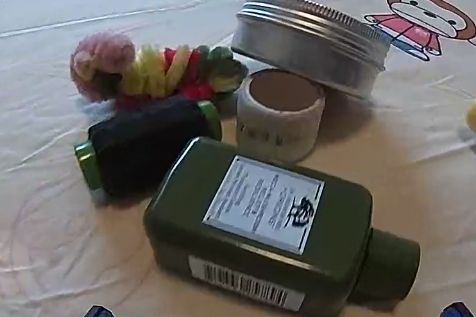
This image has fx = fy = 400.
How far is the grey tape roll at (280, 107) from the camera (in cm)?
15.2
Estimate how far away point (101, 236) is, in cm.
12.8
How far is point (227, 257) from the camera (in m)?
0.10
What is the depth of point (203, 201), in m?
0.11
